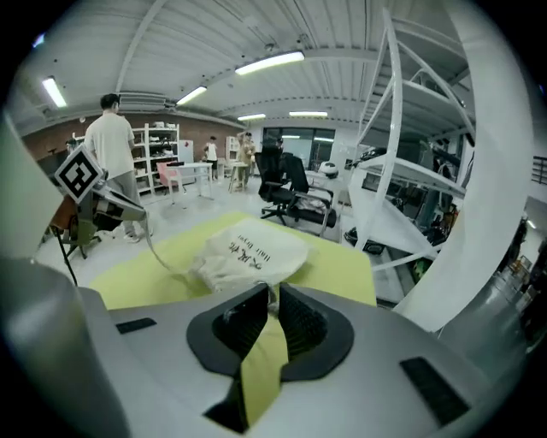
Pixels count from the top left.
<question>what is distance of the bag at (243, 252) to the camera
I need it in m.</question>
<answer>0.318</answer>
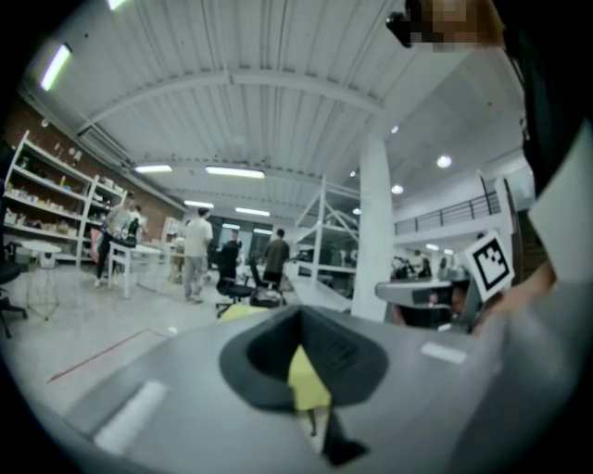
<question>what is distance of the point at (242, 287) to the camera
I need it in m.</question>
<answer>2.090</answer>
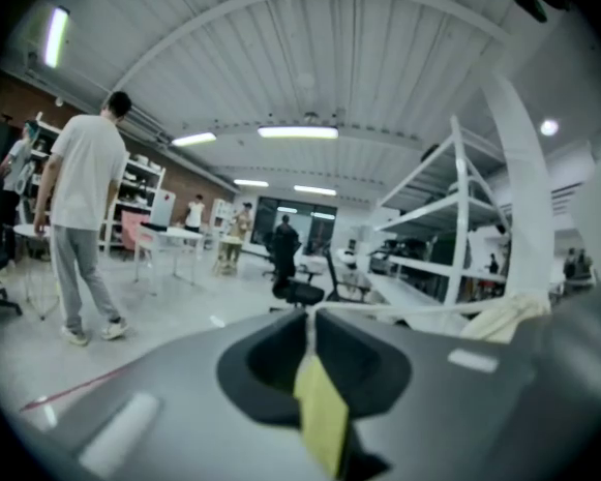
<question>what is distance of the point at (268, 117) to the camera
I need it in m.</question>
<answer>2.142</answer>
